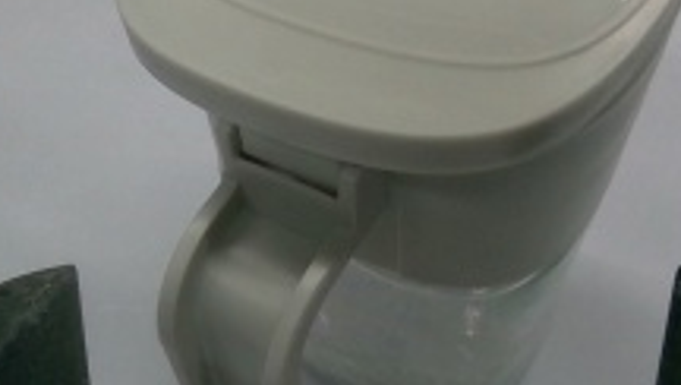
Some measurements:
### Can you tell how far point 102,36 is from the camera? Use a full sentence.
Looking through the camera, point 102,36 is about 27.3 cm away.

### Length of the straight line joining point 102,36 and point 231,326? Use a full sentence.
The straight-line distance between point 102,36 and point 231,326 is 19.8 cm.

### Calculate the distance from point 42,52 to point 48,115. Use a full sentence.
The distance of point 42,52 from point 48,115 is about 3.6 cm.

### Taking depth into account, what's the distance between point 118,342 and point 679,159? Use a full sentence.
Between point 118,342 and point 679,159, the distance is 17.6 cm.

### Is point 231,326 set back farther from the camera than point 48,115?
No.

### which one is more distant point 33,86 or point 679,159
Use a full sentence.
Between point 33,86 and point 679,159, the more distant from the lens is point 33,86.

